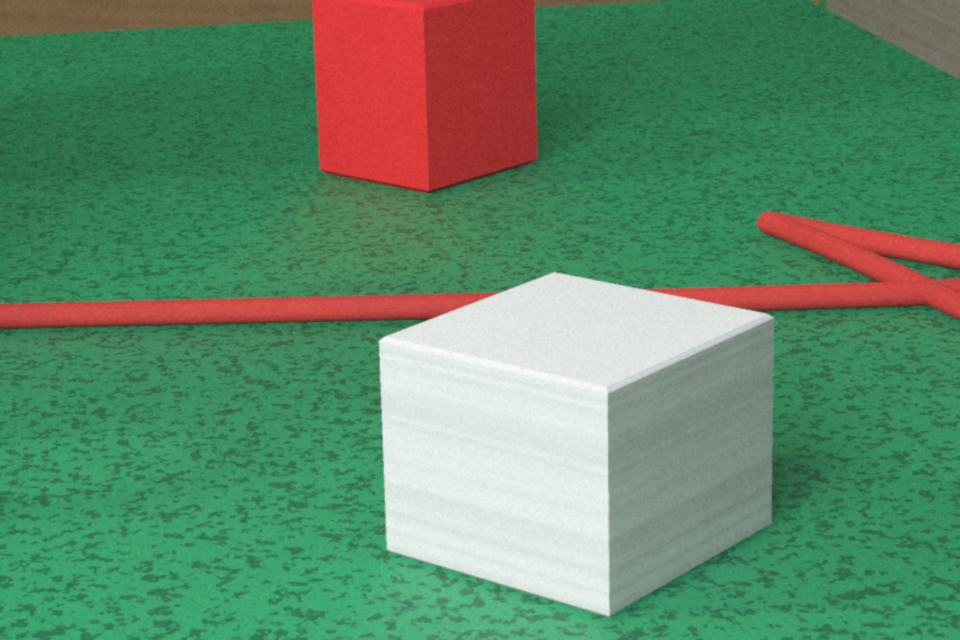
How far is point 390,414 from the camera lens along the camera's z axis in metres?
0.359

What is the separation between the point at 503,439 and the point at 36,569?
2.99 inches

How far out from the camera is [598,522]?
0.338 metres

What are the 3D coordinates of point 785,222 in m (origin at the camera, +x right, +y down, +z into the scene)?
(0.067, -0.022, 0.529)

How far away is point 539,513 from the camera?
0.345 meters

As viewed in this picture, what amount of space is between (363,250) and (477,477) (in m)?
0.188

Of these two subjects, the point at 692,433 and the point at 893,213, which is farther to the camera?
the point at 893,213

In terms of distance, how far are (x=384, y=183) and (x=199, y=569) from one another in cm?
23.8

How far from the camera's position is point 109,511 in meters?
0.386

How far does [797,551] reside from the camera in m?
0.364

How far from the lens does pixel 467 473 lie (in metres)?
0.352

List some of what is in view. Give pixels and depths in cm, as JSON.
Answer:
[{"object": "block", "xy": [578, 438], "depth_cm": 33.7}]

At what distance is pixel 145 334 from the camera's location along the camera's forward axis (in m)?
0.477

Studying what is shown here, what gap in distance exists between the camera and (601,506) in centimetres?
33.7

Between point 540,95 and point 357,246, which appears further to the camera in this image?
point 540,95

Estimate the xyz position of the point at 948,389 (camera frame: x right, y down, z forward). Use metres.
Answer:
(0.085, 0.013, 0.434)

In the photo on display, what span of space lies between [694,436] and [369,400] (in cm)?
9.9

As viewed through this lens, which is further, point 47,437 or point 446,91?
point 446,91
